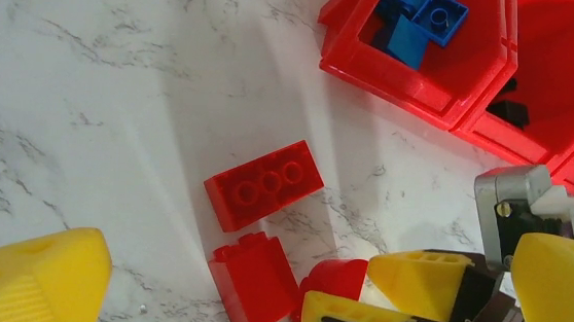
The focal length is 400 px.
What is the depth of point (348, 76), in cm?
27.3
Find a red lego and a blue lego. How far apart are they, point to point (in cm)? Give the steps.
Red lego: pixel (253, 189), depth ≈ 22.6 cm
Blue lego: pixel (400, 39), depth ≈ 30.4 cm
Offset across the image ≈ 14.3 cm
Depth offset = 30.4 − 22.6 = 7.8 cm
Straight-line distance = √(offset across the image² + depth offset²) = √(14.3² + 7.8²) = 16.3 cm
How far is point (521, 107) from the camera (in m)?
0.359
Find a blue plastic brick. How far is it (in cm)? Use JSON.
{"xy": [441, 16], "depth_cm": 31.7}
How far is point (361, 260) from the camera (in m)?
0.238
